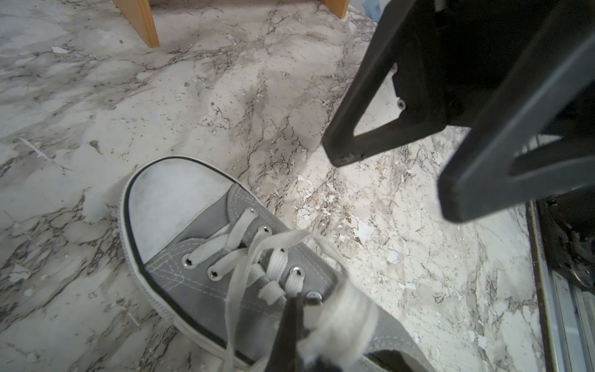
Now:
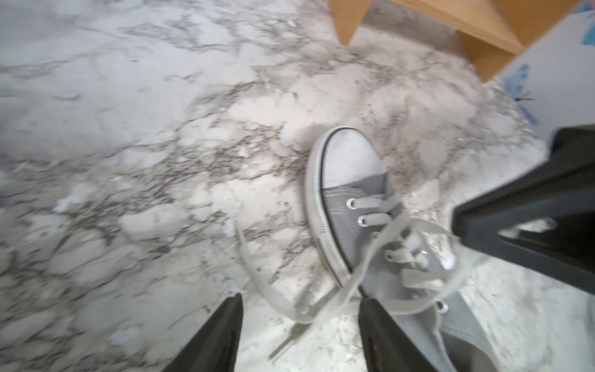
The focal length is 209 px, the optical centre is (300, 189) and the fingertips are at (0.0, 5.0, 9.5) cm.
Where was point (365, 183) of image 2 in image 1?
[198, 224]
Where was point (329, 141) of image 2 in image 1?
[130, 197]
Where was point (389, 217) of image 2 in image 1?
[241, 251]
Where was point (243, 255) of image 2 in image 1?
out of view
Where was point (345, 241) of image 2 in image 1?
[203, 313]
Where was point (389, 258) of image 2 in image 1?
[265, 300]
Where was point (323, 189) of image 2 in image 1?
[145, 266]
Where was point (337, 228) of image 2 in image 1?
[184, 304]
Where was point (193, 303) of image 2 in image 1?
out of view
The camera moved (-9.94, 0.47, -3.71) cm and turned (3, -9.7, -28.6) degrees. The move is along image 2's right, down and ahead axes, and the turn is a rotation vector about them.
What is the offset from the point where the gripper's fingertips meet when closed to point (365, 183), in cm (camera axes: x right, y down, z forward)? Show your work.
In image 1: (198, 224)
Lens distortion: small
With the camera's turn undone = (198, 224) rotated by (-3, 9.7, 28.6) degrees = (231, 191)
Parallax in x = 231 − 365 = -134 px
Pixels from centre = 231 − 300 = -69 px
Depth = (focal length × move right − pixels from centre × move ahead) / parallax = (209 × (-9.94) − (-69) × (-3.71)) / (-134) = (-2077.46 − 255.99) / (-134) = -2333.45 / (-134) = 17.4 cm
Right of the camera = (x − centre x) × depth / focal length = (365 − 300) × 17.4 / 209 = 5.4 cm
Down from the camera = (y − centre y) × depth / focal length = (183 − 189) × 17.4 / 209 = -0.5 cm
Offset = (right, down, depth) − fingertips = (5.4, -0.5, 17.4) − (0.0, 5.0, 9.5) = (5.4, -5.5, 7.9) cm
Would the fingertips close on that exact spot? no
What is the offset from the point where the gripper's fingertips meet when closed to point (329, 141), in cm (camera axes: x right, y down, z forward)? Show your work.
In image 1: (130, 197)
Lens distortion: small
With the camera's turn undone = (130, 197) rotated by (-3, 9.7, 28.6) degrees = (194, 141)
Parallax in x = 194 − 329 = -135 px
Pixels from centre = 194 − 300 = -106 px
Depth = (focal length × move right − pixels from centre × move ahead) / parallax = (209 × (-9.94) − (-106) × (-3.71)) / (-135) = (-2077.46 − 393.26) / (-135) = -2470.72 / (-135) = 18.3 cm
Right of the camera ≈ 2.6 cm
Down from the camera ≈ -3.9 cm
Offset = (right, down, depth) − fingertips = (2.6, -3.9, 18.3) − (0.0, 5.0, 9.5) = (2.6, -8.9, 8.8) cm
Would the fingertips close on that exact spot? no
